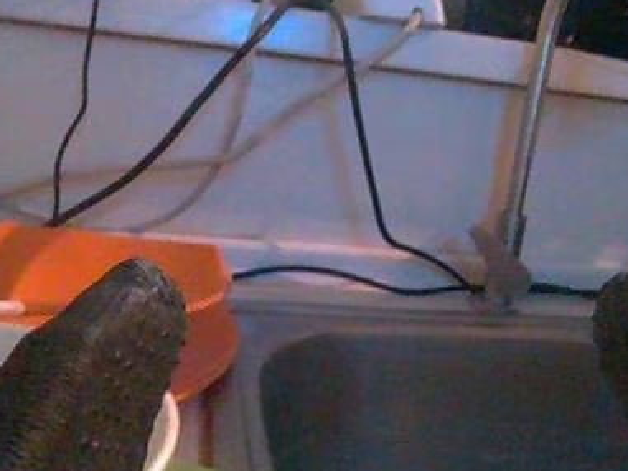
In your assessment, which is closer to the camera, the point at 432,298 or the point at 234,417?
the point at 234,417

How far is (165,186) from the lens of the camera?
0.555 m

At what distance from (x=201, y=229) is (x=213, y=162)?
6.2 centimetres

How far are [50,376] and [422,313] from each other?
0.505 meters

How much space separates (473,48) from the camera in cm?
55.3

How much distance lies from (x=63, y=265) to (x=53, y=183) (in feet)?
0.388

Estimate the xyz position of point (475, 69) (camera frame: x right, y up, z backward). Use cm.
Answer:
(13.6, 13.9, -55.8)

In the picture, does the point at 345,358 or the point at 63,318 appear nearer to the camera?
the point at 63,318

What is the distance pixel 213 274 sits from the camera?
16.34 inches

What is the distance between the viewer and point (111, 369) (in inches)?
3.03

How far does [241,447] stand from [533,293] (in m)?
0.386

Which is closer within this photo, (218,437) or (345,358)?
(218,437)

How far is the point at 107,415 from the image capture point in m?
0.075

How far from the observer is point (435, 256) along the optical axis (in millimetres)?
598

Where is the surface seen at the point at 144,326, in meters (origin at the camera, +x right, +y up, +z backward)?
(-0.022, -0.012, -0.087)

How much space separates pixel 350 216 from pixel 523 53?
20.2 cm

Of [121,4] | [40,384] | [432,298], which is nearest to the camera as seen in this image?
[40,384]

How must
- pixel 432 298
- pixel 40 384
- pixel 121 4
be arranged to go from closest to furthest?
1. pixel 40 384
2. pixel 121 4
3. pixel 432 298

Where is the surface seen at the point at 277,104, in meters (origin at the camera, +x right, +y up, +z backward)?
(-0.029, 0.107, -0.547)

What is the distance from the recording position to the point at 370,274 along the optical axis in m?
0.597

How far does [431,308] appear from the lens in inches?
22.62

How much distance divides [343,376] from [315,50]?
0.849 feet

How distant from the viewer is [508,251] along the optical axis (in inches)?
22.52
